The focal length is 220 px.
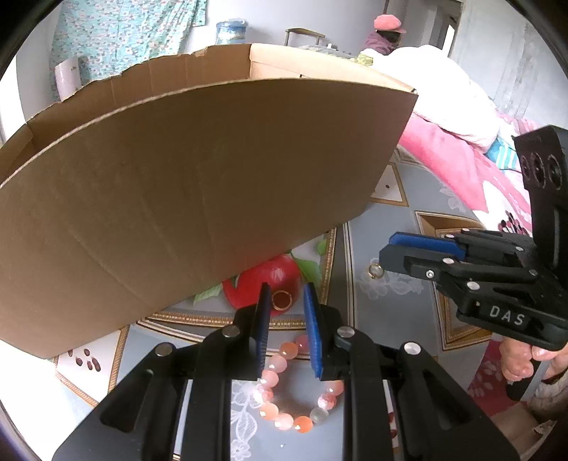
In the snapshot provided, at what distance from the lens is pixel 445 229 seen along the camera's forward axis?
17.8 centimetres

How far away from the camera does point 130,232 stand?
0.060 m

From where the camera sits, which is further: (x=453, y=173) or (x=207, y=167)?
(x=453, y=173)

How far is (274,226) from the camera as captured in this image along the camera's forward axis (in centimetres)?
11.4

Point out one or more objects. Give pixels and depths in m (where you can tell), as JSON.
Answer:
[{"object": "patterned tablecloth", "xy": [387, 340]}, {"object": "smaller gold ring", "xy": [375, 271]}, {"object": "bracelet", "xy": [300, 394]}, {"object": "cardboard box", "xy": [199, 199], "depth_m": 0.070}]

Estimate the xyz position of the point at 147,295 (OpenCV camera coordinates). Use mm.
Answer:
(-70, 29, 94)

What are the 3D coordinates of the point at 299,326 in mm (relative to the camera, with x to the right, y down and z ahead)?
(9, 52, 121)

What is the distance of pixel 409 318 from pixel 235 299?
120 mm

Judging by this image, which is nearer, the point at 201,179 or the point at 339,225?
the point at 201,179

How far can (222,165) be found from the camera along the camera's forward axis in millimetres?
64

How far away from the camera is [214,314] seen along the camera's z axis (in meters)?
0.120

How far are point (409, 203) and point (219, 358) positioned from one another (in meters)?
0.214

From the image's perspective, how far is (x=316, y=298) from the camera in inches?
4.05

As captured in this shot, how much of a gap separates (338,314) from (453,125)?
52.1 centimetres

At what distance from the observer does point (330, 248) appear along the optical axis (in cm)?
15.8

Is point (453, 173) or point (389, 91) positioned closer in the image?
point (389, 91)

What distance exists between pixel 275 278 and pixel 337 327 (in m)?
0.063

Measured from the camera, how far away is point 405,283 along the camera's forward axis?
146 millimetres
